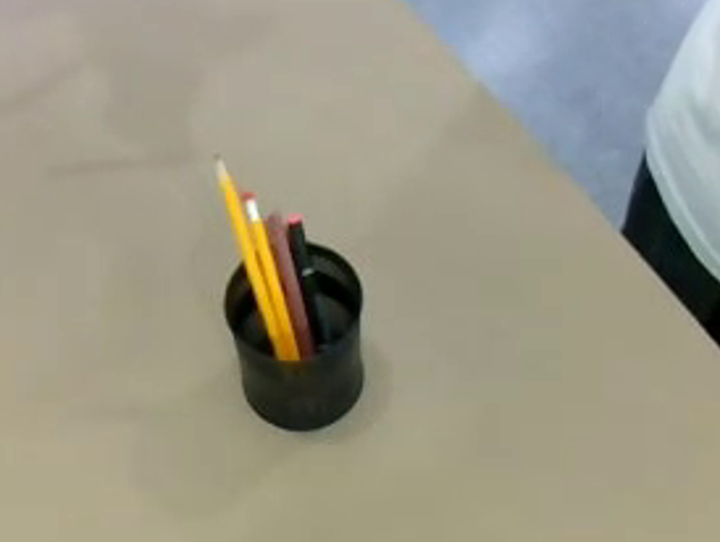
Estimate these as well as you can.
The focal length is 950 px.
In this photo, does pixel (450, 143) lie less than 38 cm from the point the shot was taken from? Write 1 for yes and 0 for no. 0
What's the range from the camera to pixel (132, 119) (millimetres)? From the viewpoint of this photo, pixel (132, 119) is 770 mm away.
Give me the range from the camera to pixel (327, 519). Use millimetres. Pixel (327, 519) appears at a camera distance of 583 mm.
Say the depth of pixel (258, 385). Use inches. Seen from the camera, pixel (258, 385) lies at a depth of 22.9 in.
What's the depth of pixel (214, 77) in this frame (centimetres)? In this image, the depth of pixel (214, 77) is roughly 79.4 cm.
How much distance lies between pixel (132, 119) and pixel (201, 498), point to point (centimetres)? As the crow flies, pixel (132, 119) to pixel (201, 498) is 33.6 cm.
